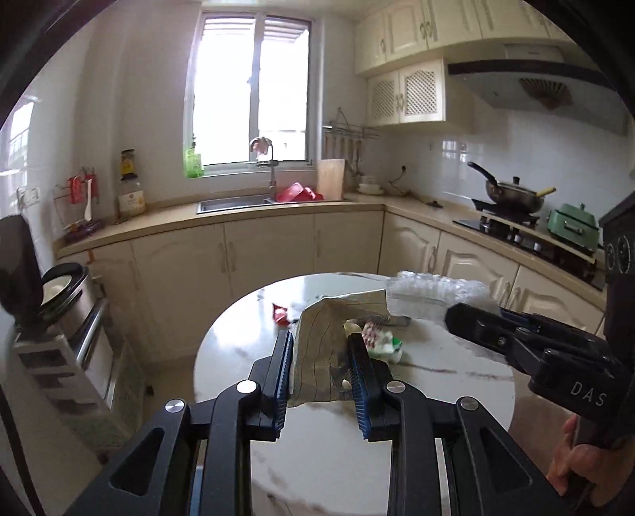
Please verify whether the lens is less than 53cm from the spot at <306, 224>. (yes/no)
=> no
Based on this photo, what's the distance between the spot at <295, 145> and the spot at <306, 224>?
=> About 79cm apart.
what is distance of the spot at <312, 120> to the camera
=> Approximately 148cm.
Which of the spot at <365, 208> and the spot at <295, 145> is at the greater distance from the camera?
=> The spot at <295, 145> is farther.
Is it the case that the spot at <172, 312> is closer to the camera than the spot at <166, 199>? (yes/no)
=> yes
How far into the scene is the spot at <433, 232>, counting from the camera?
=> Roughly 105cm.
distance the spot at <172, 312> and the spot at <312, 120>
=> About 142cm.
